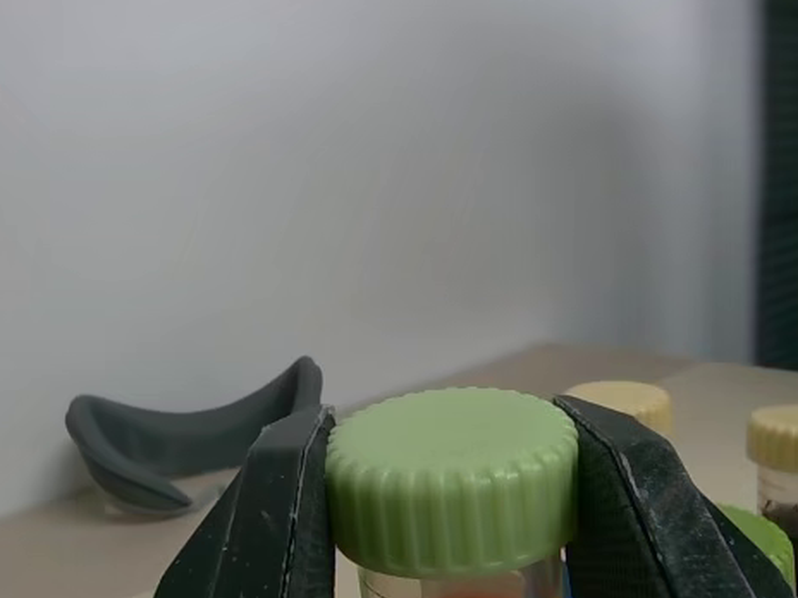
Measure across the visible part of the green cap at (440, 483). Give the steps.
Physical span ≈ 3.0 cm
Opposite edges: (327, 483), (573, 483)
Apparent span = 573 - 327 = 246 px
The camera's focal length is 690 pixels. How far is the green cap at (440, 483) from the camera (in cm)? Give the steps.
Distance from the camera = focal length * physical span / apparent span = 690 * 3.0 / 246 = 8.4 cm
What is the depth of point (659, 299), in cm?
94.0
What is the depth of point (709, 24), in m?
0.918
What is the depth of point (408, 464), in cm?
8.2
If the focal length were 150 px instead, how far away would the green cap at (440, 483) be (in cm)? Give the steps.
Distance from the camera = focal length * physical span / apparent span = 150 * 3.0 / 246 = 1.8 cm
